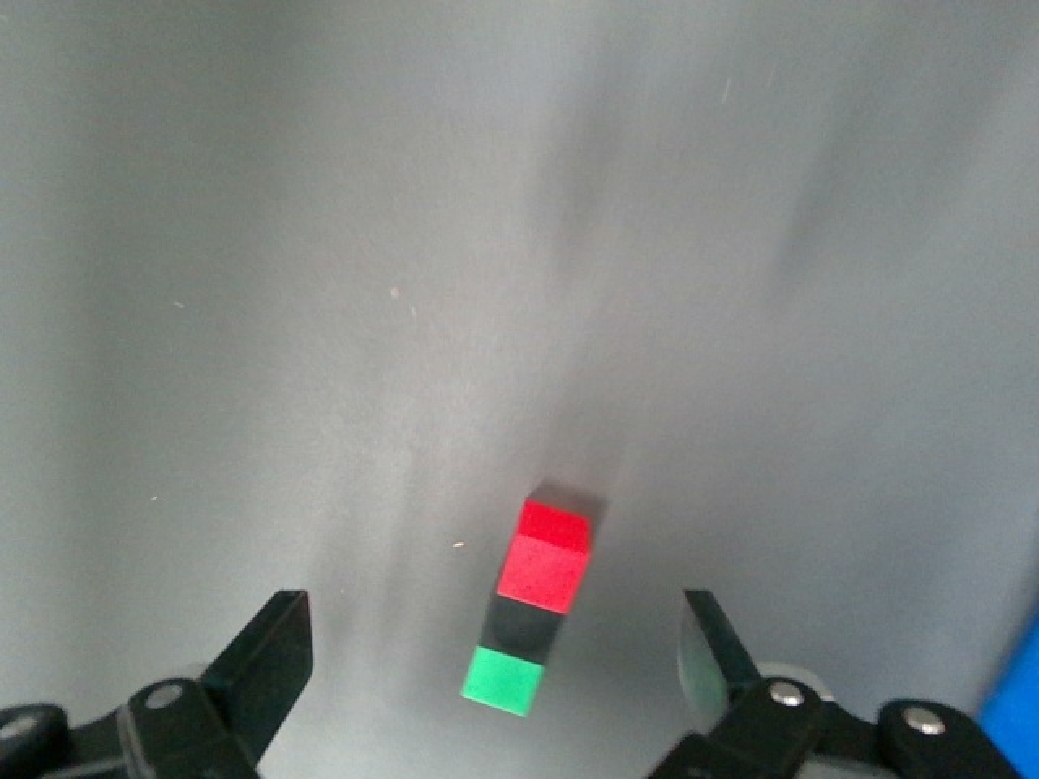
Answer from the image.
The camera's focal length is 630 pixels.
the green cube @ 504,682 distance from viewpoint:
34.4 centimetres
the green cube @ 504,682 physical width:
3.7 centimetres
